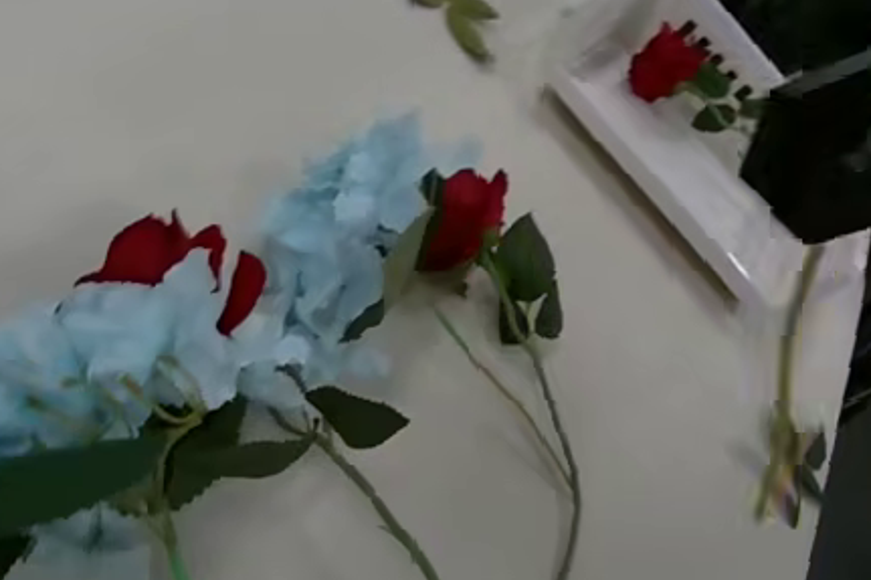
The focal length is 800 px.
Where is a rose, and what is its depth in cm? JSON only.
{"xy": [669, 63], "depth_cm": 84.0}
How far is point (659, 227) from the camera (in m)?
0.799
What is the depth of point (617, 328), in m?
0.670
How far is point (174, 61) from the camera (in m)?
0.520
